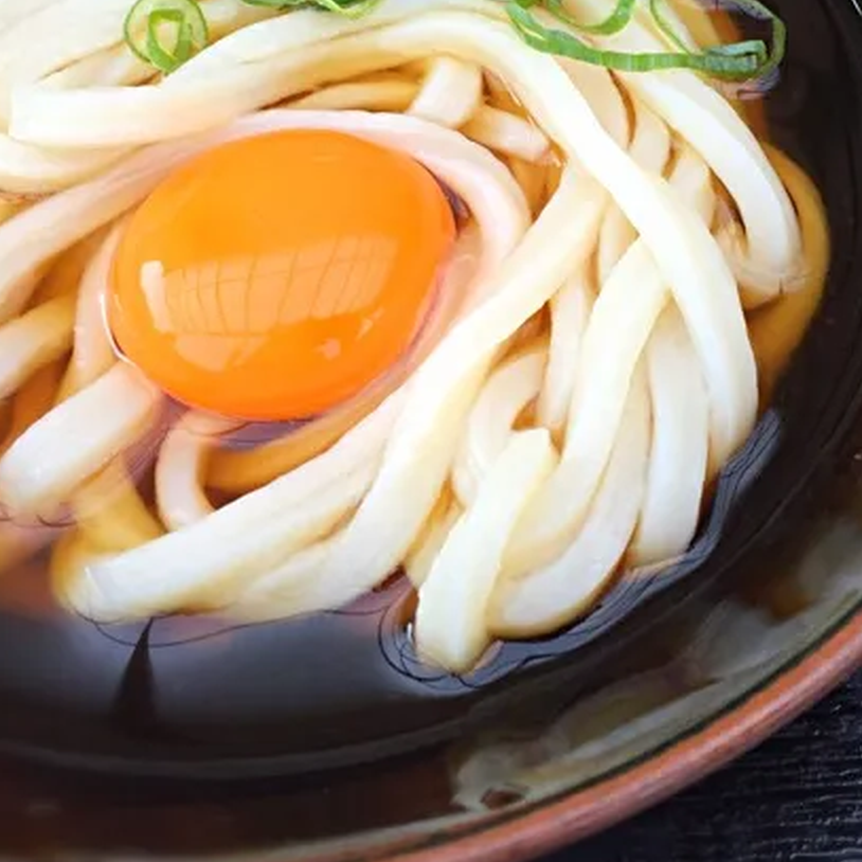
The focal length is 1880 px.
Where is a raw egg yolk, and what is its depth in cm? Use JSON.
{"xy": [280, 272], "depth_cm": 21.6}
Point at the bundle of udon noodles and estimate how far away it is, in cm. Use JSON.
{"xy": [140, 498], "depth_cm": 21.7}
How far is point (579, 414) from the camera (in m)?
0.21
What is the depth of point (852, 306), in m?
0.23
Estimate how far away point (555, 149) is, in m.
0.24
